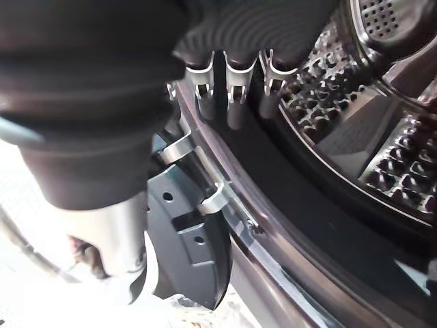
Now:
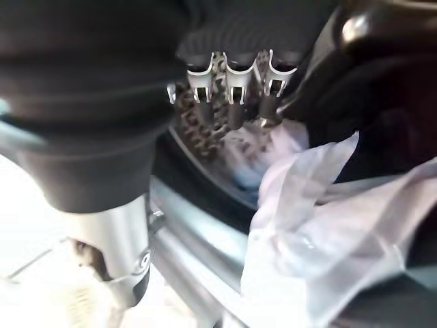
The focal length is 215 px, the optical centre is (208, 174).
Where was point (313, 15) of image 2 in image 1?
on the gripper
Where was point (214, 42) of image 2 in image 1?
on the gripper
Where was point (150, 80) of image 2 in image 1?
on the gripper
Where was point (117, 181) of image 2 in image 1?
on the gripper
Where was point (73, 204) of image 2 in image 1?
on the gripper
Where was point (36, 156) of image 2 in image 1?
on the gripper
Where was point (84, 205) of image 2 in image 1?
on the gripper
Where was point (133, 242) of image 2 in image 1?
on the gripper
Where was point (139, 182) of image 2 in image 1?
on the gripper
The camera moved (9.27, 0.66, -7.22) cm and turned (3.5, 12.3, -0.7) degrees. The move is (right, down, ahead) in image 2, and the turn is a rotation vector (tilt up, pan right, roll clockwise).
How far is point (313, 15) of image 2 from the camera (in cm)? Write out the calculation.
Same point in image 1: it moves with the camera, so can't triangulate
Depth ≈ 6.6 cm
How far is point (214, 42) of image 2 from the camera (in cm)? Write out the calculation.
Same point in image 1: it moves with the camera, so can't triangulate
Depth ≈ 7.1 cm
